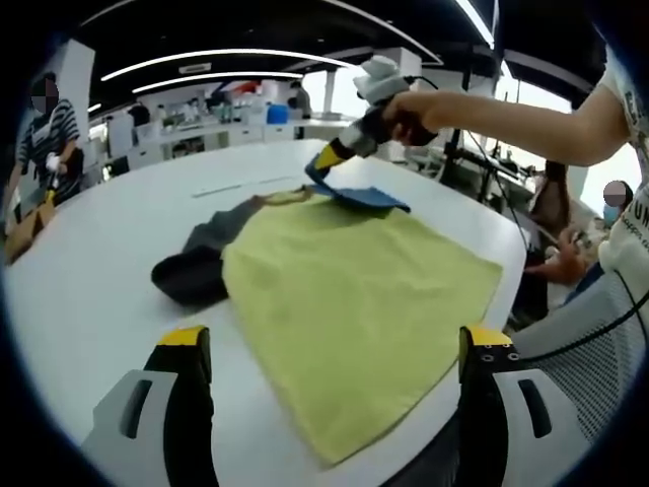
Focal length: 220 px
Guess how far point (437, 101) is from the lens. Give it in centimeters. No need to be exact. About 19 centimeters.
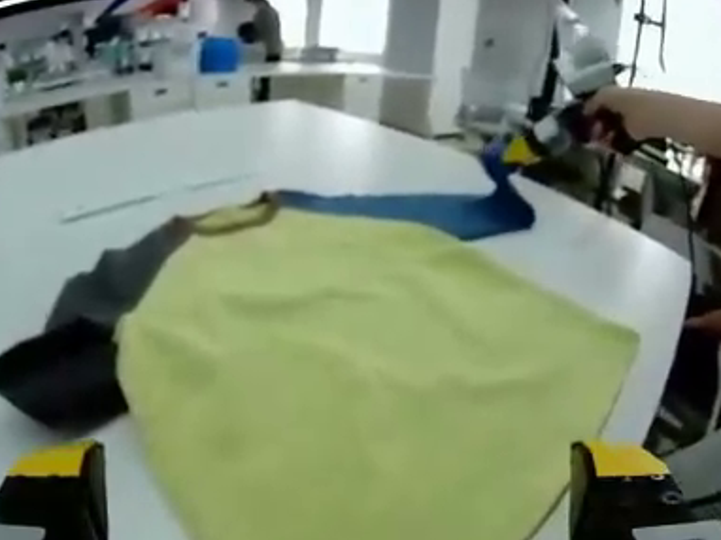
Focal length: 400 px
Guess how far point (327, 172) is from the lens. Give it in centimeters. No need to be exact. About 60 centimeters.
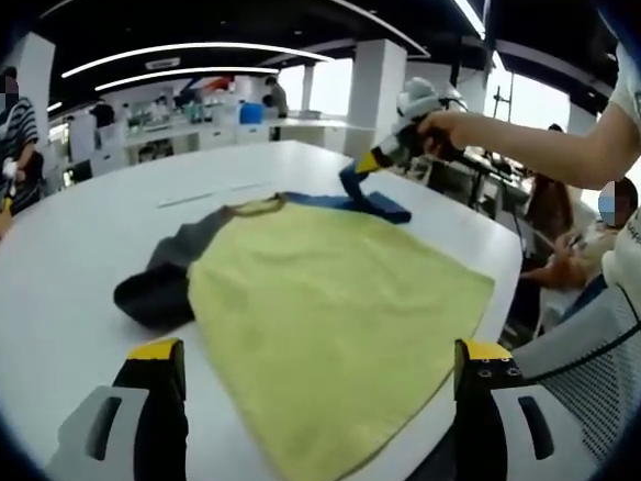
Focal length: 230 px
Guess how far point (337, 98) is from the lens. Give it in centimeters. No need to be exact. About 445 centimeters.
